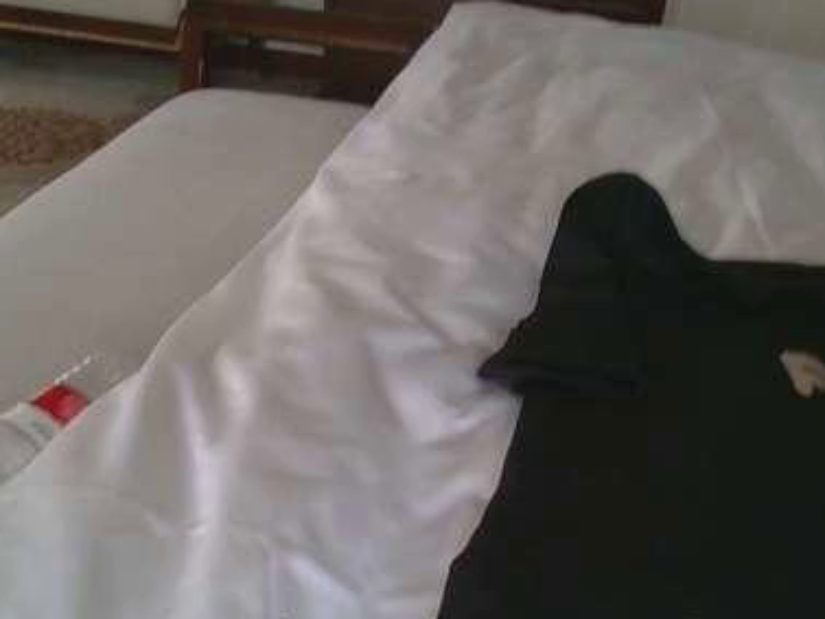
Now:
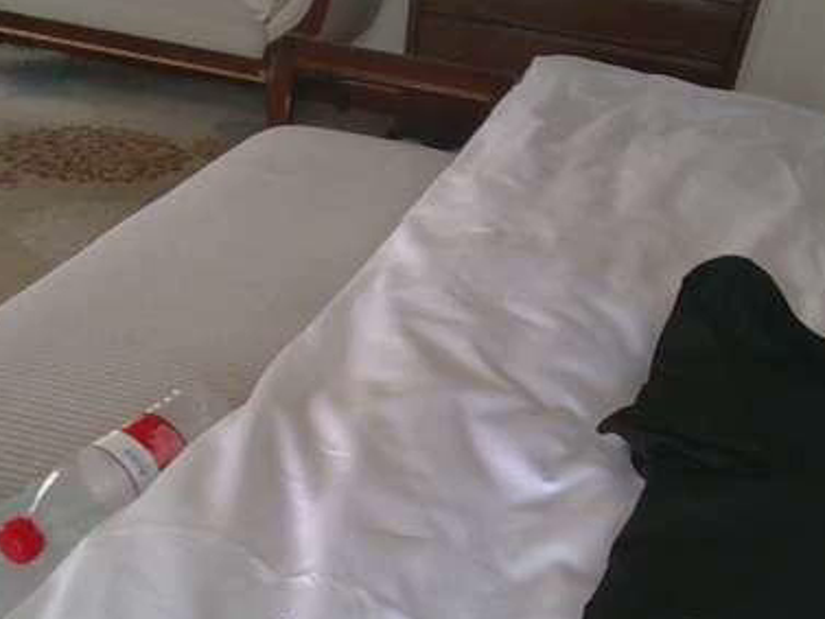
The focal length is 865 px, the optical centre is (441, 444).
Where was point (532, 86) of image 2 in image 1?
[449, 33]
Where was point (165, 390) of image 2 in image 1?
[75, 359]
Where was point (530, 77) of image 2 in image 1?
[447, 25]
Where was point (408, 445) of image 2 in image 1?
[312, 388]
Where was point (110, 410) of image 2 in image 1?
[19, 384]
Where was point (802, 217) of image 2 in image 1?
[721, 145]
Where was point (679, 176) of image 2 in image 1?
[597, 111]
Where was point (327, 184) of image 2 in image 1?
[244, 146]
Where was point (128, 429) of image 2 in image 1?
[35, 401]
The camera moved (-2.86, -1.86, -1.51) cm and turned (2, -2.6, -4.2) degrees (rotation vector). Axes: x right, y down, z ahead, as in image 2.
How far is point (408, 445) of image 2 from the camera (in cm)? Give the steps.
Same point in image 1: (312, 388)
Lens distortion: small
Without the rotation = (312, 388) rotated by (-2, 2.6, 4.2) degrees = (355, 411)
Disparity in x = 355 - 408 = -53 px
Pixels from centre = 355 - 441 = -86 px
Depth = (focal length · move right - pixels from centre · move ahead) / disparity = (865 · (-2.86) - (-86) · (-1.51)) / (-53) = (-2473.9 - 129.86) / (-53) = -2603.76 / (-53) = 49.1 cm
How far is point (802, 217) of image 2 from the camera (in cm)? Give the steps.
Same point in image 1: (721, 145)
Lens distortion: small
Without the rotation = (721, 145) rotated by (-2, 2.6, 4.2) degrees = (782, 197)
Disparity in x = 782 - 802 = -20 px
Pixels from centre = 782 - 441 = 341 px
Depth = (focal length · move right - pixels from centre · move ahead) / disparity = (865 · (-2.86) - 341 · (-1.51)) / (-20) = (-2473.9 - (-514.91)) / (-20) = -1958.99 / (-20) = 97.9 cm
